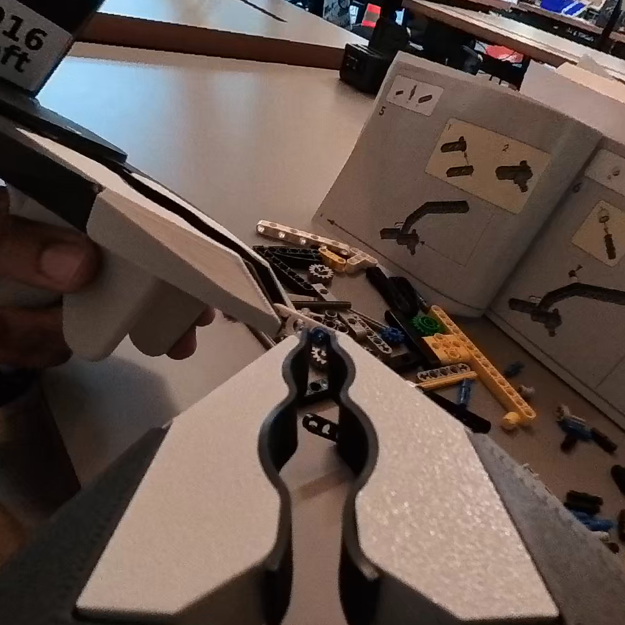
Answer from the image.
Operator: Estimate the distance between the camera and the spot at pixel <135, 319>. Roughly is fine. Reply in plain English.
Robot: Roughly 0.17 m from the viewpoint.
Operator: Are the camera and the spot at pixel <300, 347> more than 0.2 m apart? Yes or no?
Robot: No.
Operator: How much distance separates the camera from the spot at pixel <610, 118>? Roughly is fine. Reply in plain English.
Robot: Estimated at 0.31 m.
Operator: Judge whether the spot at pixel <250, 119> lies more than 0.3 m away from the camera. Yes or no?
Robot: Yes.
Operator: the depth at the spot at pixel <400, 154>? Roughly is fine. Reply in plain English.
Robot: Depth: 0.38 m.
Operator: Is the spot at pixel <596, 308> out past 0.1 m from the camera? Yes or no?
Robot: Yes.
Operator: Could you tell me how far apart the spot at pixel <300, 347> and the spot at pixel <378, 84> really are? Roughly is fine. Reply in plain English.
Robot: About 0.79 m.
